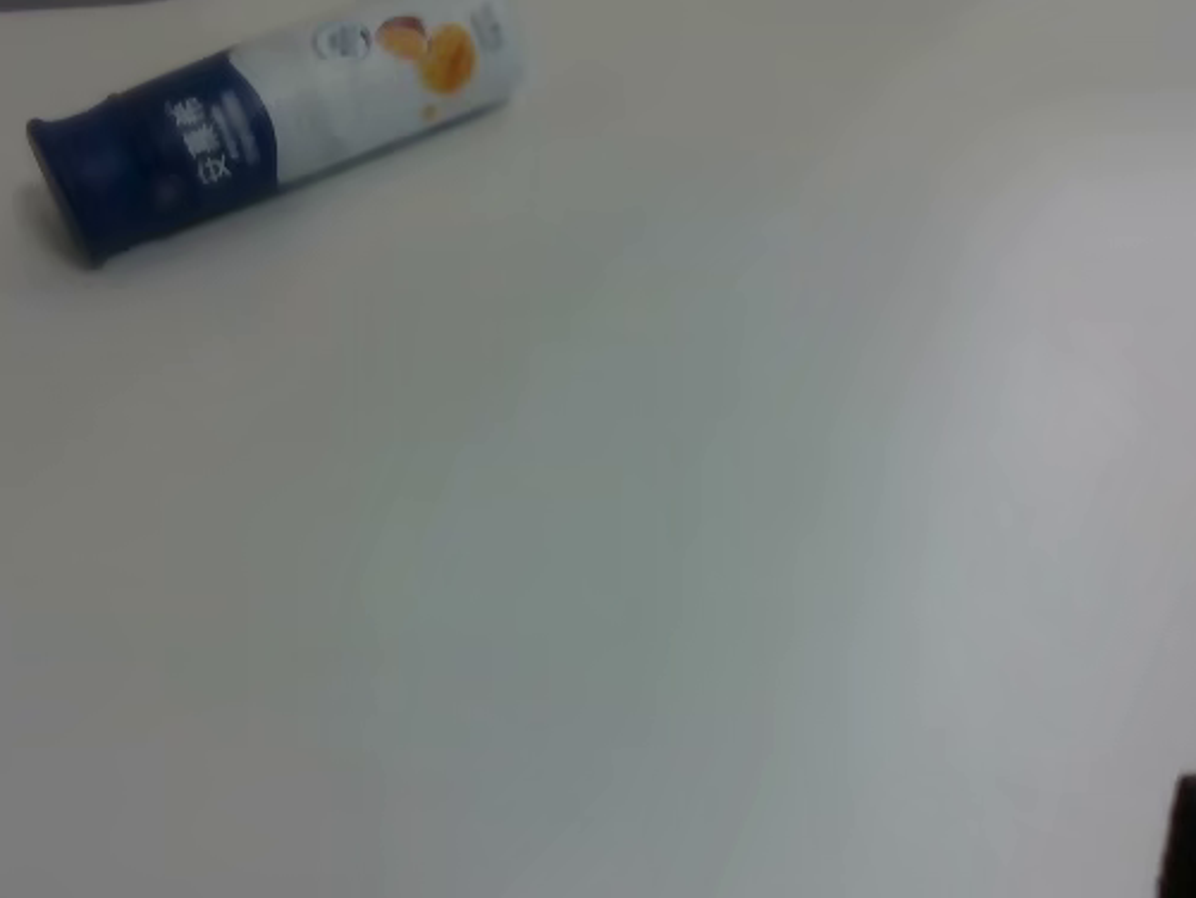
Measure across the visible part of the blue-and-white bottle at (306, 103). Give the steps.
True size ~ 17.2 cm
Edge pixels: (54, 197), (515, 27)
Size in pixels = sqrt((515 - 54)**2 + (197 - 27)**2) = 491 px
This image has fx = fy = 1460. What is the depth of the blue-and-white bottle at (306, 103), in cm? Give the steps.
Depth = focal length * true size / size in pixels = 1460 * 17.2 / 491 = 51.1 cm
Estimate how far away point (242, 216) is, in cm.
53.0
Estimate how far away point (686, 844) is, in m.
0.398
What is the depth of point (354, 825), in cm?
40.0
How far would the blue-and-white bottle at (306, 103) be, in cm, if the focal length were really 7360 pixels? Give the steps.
Depth = focal length * true size / size in pixels = 7360 * 17.2 / 491 = 257.8 cm
